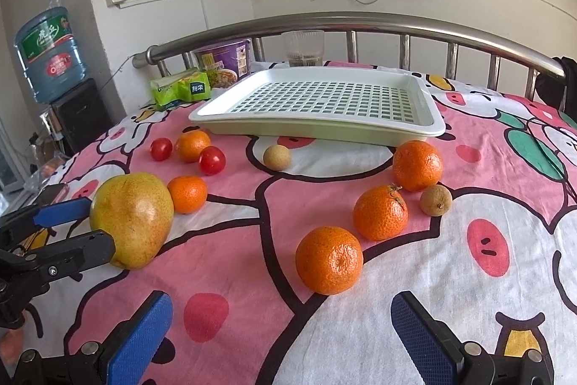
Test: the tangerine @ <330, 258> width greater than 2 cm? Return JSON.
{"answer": true}
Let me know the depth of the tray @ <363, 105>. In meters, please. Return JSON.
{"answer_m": 0.328}
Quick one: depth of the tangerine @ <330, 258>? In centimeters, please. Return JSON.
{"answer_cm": 13.4}
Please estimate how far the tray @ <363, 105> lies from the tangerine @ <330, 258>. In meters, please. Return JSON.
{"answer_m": 0.279}
